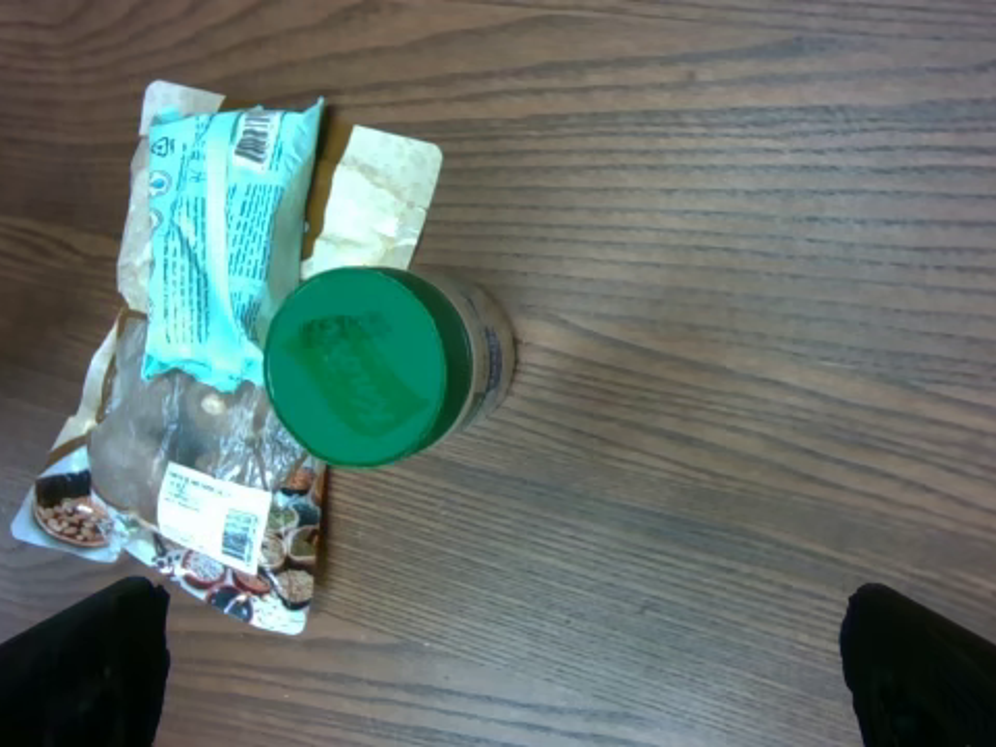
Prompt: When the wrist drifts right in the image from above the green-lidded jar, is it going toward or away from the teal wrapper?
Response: away from

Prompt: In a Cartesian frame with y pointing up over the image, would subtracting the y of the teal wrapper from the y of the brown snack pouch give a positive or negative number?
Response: negative

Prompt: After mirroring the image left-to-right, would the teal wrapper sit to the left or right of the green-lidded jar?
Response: right

